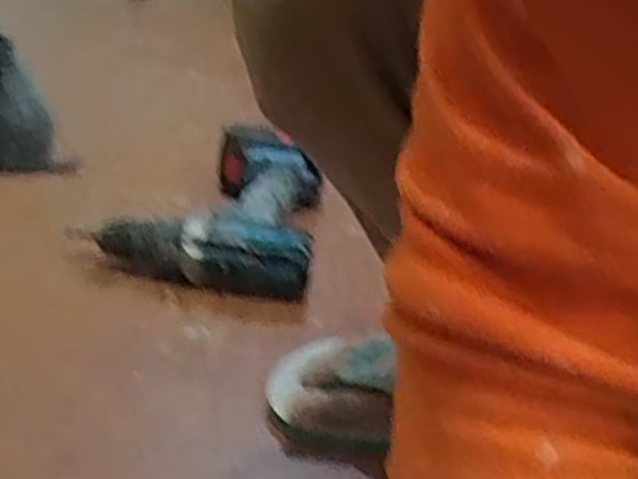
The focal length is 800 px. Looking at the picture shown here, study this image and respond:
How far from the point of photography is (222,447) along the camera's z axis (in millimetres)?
568

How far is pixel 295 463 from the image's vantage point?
0.558 metres

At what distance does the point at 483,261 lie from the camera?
0.633 feet

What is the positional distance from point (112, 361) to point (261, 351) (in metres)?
0.123

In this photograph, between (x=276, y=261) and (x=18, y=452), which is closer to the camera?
(x=18, y=452)

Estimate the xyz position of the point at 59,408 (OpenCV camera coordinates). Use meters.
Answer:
(-0.197, 0.129, 0.587)

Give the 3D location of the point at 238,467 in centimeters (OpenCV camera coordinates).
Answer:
(-5.6, 16.1, 55.1)

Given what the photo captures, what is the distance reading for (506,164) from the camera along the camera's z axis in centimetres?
18.8

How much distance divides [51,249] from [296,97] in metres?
0.473

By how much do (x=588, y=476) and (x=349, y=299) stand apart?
0.577 meters

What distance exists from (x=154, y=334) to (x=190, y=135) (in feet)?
1.461

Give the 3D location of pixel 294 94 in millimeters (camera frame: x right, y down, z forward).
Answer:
(-11, -63, 357)

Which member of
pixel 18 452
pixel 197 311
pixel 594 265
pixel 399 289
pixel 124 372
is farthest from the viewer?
pixel 197 311

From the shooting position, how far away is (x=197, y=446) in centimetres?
56.9

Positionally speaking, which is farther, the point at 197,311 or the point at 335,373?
the point at 197,311

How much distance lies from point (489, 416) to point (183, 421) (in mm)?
430

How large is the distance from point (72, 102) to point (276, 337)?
0.494 metres

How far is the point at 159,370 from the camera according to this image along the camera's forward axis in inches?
24.99

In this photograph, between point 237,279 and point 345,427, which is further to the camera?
point 237,279

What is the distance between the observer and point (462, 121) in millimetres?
196

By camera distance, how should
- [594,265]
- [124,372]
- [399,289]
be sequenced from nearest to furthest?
[594,265] → [399,289] → [124,372]

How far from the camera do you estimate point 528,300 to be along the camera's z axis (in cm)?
18.9

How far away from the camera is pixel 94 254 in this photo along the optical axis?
0.711m
